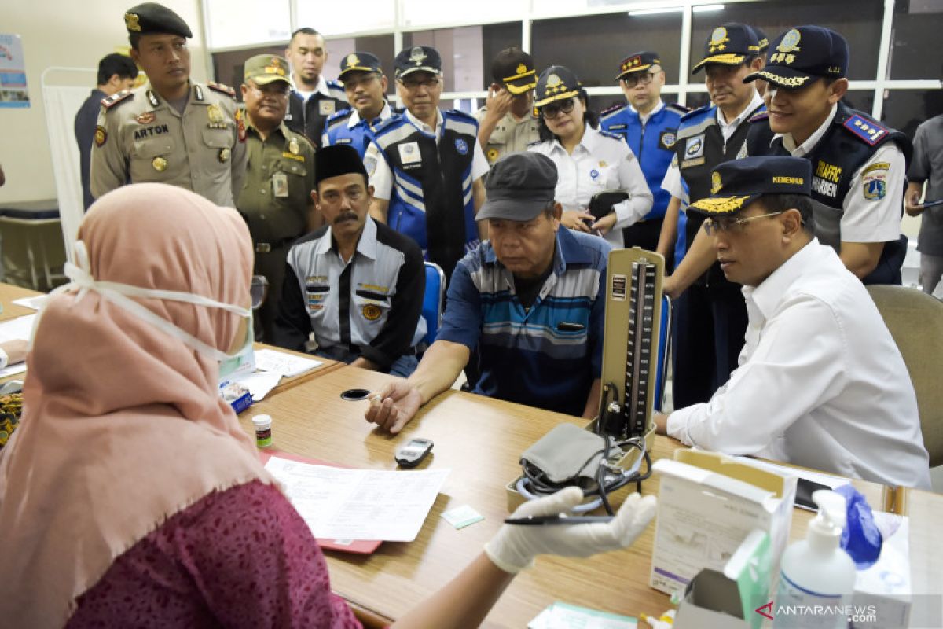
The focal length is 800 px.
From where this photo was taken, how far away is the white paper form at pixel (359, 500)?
~122 centimetres
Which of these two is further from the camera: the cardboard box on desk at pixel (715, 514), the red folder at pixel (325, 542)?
The red folder
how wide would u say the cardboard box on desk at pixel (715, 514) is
~19 centimetres
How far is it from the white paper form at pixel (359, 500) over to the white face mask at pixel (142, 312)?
~50 centimetres
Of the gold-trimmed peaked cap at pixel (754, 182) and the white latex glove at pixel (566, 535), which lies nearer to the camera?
The white latex glove
